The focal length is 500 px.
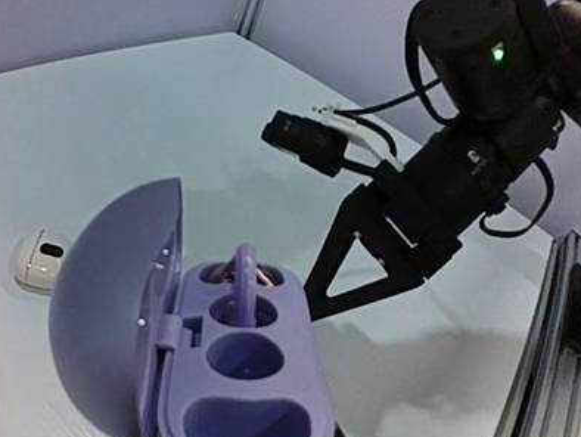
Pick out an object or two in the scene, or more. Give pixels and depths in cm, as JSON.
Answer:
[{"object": "charging case", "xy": [214, 402], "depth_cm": 7.2}]

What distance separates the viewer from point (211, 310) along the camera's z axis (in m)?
0.092

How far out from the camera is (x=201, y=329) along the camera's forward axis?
8.9 centimetres

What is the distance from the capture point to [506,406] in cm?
44.1

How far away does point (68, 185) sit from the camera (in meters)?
0.457

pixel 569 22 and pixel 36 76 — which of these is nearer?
pixel 569 22

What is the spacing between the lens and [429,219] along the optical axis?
0.272m

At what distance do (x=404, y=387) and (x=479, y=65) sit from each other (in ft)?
0.958

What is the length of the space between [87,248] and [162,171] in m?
0.459

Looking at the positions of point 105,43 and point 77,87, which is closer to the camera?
point 77,87

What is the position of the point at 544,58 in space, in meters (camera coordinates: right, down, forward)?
(0.144, -0.085, 0.247)

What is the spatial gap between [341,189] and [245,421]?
22.02 inches

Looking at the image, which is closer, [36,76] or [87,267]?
[87,267]

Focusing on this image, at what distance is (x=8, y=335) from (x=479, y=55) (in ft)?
1.159

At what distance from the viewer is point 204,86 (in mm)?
709

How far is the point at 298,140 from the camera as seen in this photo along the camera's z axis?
31.5 cm

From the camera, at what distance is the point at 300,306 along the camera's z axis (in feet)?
0.317

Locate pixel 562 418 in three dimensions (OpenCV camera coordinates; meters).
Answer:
(0.288, 0.211, 0.452)
